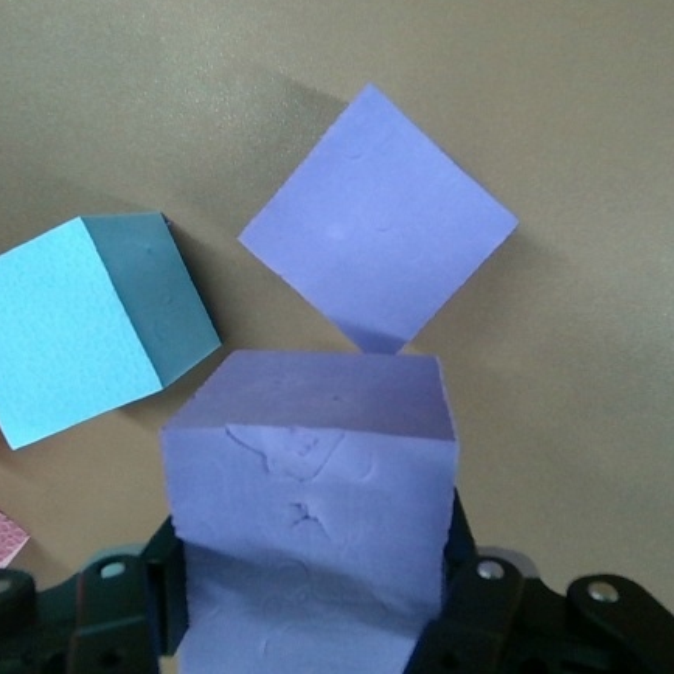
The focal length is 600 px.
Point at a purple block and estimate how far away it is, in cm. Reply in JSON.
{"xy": [311, 463], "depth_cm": 11.9}
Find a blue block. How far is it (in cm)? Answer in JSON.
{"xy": [83, 320], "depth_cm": 19.0}
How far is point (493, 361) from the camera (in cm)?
24.4
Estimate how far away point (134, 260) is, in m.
0.207
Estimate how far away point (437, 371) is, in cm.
15.5
